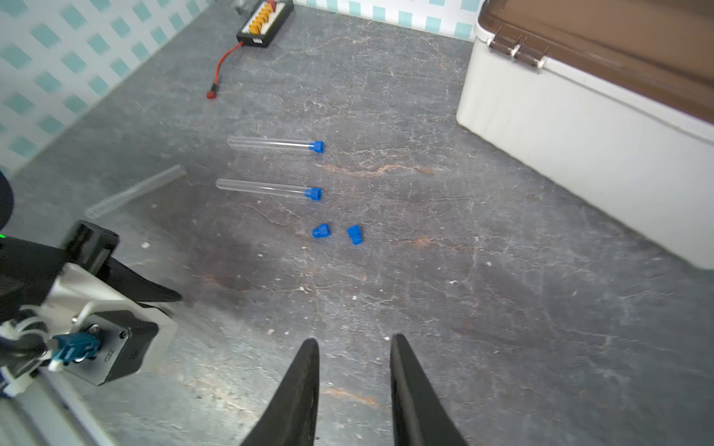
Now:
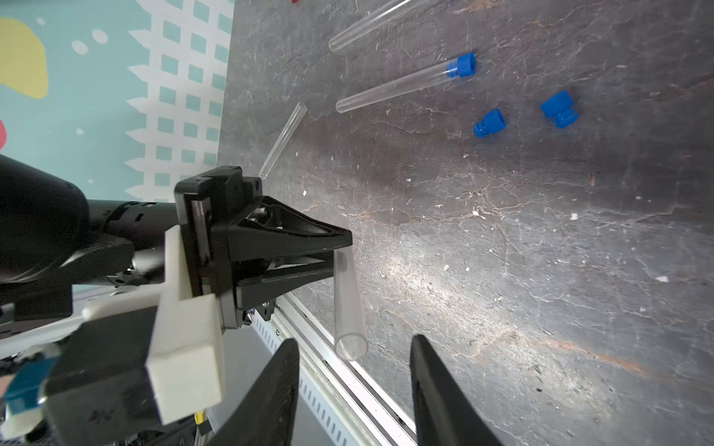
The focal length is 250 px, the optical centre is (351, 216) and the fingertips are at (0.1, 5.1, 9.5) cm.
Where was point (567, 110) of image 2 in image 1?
[358, 235]
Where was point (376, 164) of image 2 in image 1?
[237, 237]
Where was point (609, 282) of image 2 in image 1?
[365, 341]
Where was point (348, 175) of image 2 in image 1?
[206, 239]
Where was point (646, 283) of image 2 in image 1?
[381, 341]
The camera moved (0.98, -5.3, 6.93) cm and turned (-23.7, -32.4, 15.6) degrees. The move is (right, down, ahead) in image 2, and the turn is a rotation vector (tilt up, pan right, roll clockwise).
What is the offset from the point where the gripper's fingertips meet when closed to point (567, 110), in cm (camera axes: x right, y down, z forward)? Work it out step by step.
Match in image 1: (358, 235)
Lens distortion: small
Corrected for the turn = (358, 235) rotated by (23.7, 32.4, -15.6) degrees = (516, 91)
Parallax in x = 516 - 567 = -51 px
Pixels from centre = 516 - 351 = 165 px
Depth = (focal length * move right - pixels from centre * move ahead) / parallax = (250 * 0.98 - 165 * 6.93) / (-51) = (245 - 1143.45) / (-51) = -898.45 / (-51) = 17.6 cm
Right of the camera ~ 15.3 cm
Down from the camera ~ -6.9 cm
Offset = (right, down, depth) - fingertips = (15.3, -6.9, 17.6) - (0.1, 5.1, 9.5) = (15.2, -12.0, 8.1) cm
If I closed now, would that point be between the fingertips? no
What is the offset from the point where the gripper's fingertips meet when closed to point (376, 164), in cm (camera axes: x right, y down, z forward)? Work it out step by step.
Match in image 1: (237, 237)
Lens distortion: small, but non-square pixels can throw off triangulation
Depth by eye ~ 28.7 cm
Right of the camera ~ 2.9 cm
Down from the camera ~ -5.6 cm
Offset = (right, down, depth) - fingertips = (2.9, -5.6, 28.7) - (0.1, 5.1, 9.5) = (2.8, -10.7, 19.2) cm
If I closed now, would that point be between the fingertips? no
